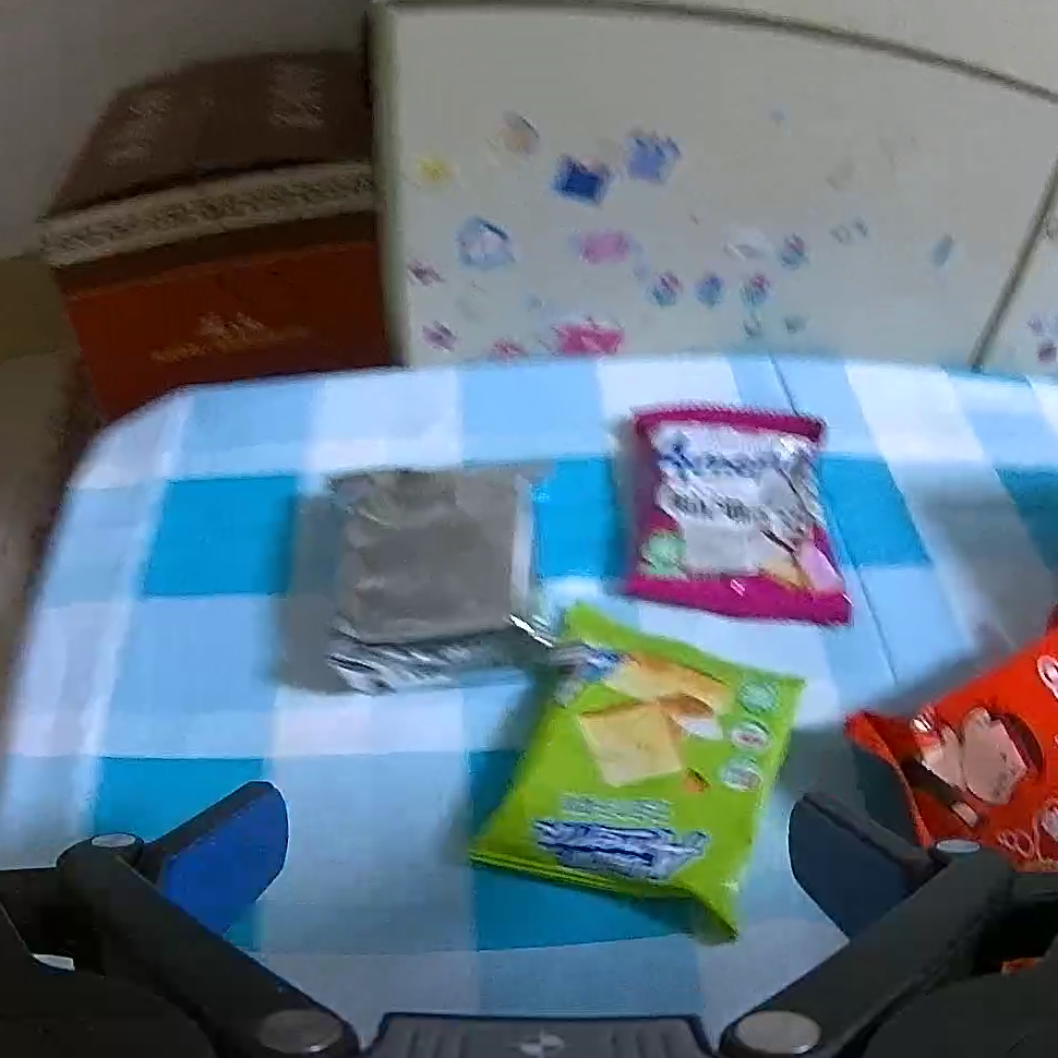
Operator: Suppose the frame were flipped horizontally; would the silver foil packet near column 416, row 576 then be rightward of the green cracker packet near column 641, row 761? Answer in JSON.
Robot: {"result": "yes"}
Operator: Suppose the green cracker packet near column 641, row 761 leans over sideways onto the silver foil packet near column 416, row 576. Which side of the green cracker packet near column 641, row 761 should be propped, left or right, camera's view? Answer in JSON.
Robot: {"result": "left"}
